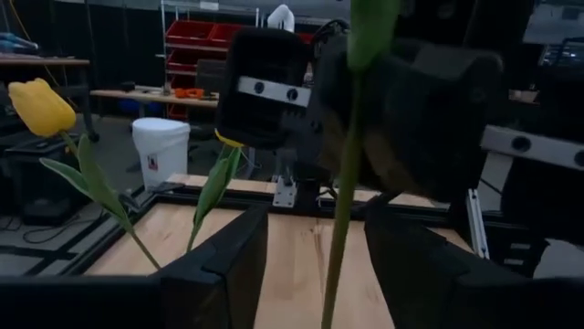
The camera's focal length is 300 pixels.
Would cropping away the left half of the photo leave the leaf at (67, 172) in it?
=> No
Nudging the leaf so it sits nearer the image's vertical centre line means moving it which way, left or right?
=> Right
